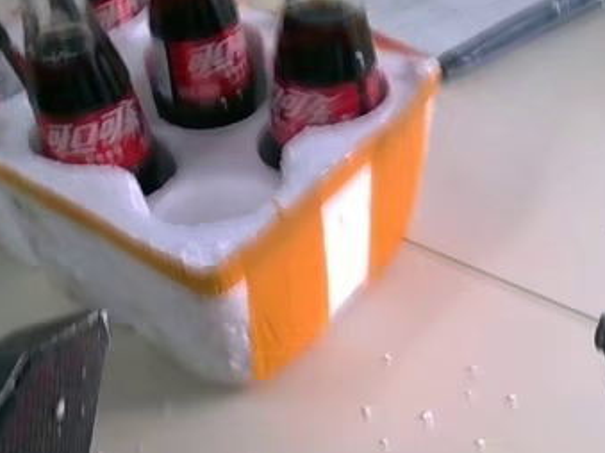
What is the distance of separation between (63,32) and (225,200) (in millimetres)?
99

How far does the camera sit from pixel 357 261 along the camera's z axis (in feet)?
1.15

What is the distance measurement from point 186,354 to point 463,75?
30.2 centimetres

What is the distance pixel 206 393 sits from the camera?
33.0cm

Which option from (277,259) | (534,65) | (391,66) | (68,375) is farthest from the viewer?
(534,65)

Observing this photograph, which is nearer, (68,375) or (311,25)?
(68,375)

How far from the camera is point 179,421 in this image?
319mm

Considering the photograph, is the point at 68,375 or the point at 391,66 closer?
the point at 68,375

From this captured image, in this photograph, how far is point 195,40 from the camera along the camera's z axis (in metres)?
0.35

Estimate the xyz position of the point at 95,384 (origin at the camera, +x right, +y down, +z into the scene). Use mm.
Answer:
(-28, 21, 93)

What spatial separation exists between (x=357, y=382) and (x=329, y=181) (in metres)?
0.10

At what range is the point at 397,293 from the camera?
37.1 centimetres

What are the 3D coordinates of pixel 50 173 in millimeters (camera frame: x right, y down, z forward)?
(-111, -23, 307)

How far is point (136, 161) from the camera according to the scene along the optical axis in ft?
1.09

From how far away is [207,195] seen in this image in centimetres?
32.7

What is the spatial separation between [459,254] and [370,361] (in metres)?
0.09

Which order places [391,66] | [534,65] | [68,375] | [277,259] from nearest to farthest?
[68,375] → [277,259] → [391,66] → [534,65]

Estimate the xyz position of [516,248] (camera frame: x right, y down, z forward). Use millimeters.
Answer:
(115, 13, 389)

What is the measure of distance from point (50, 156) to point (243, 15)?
0.13 metres

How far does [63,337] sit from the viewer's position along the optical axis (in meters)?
0.08

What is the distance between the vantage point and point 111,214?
28.4 cm
